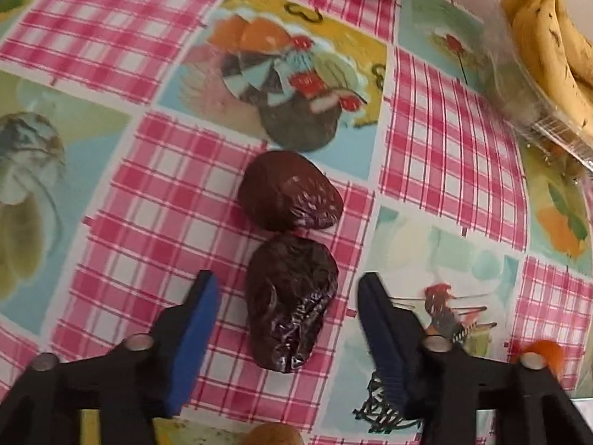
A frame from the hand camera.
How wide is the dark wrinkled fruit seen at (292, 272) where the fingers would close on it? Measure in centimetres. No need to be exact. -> About 3 cm
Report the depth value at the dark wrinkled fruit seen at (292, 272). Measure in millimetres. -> About 118 mm
